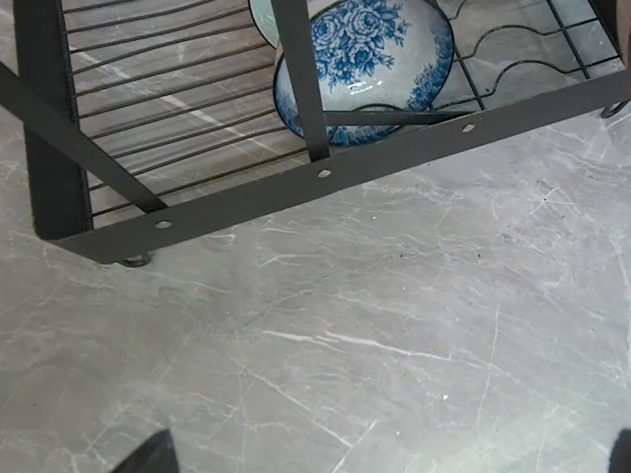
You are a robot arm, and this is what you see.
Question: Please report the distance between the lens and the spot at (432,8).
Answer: About 25.6 centimeters

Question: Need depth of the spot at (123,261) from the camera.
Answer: About 32.3 centimeters

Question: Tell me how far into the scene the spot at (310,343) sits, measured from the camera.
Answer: About 30.7 centimeters

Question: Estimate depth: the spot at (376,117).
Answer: About 29.7 centimeters

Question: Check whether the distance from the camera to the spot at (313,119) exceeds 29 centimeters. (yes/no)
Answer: No

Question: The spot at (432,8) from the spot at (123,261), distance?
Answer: About 25.0 centimeters

